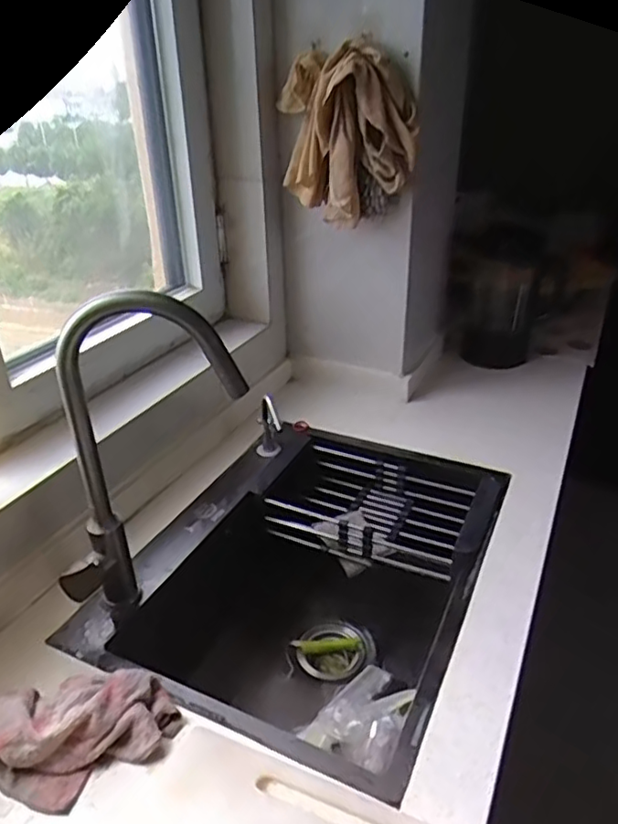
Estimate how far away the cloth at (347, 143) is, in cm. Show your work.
Edge pixels: (347, 39), (347, 227)
True size ≈ 34.7 cm
Size in pixels = 227 - 39 = 188 px
Focal length ≈ 620 px
Depth = focal length × true size / size in pixels = 620 × 34.7 / 188 = 114.4 cm
